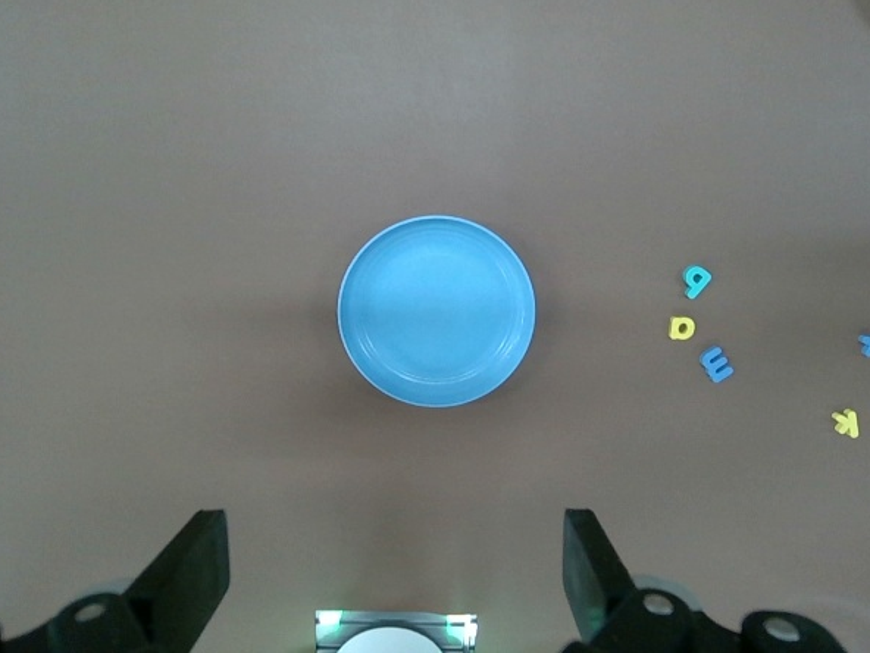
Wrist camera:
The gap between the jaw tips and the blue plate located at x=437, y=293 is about 42.9 cm.
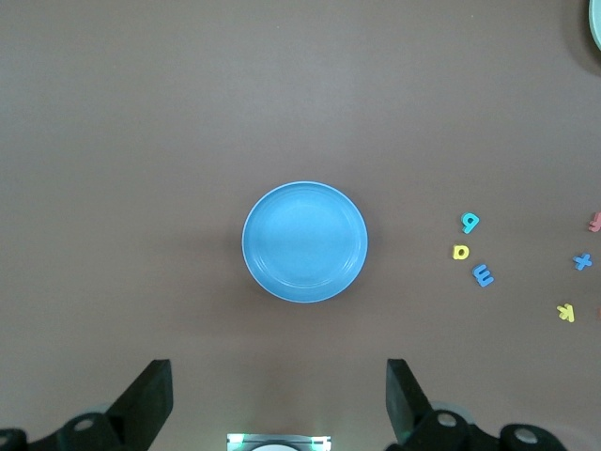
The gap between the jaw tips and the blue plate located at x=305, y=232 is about 43.1 cm.
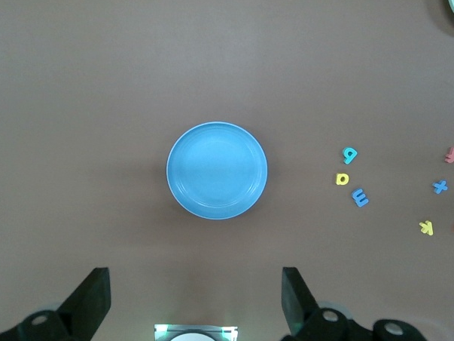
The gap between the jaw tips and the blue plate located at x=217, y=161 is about 43.0 cm.
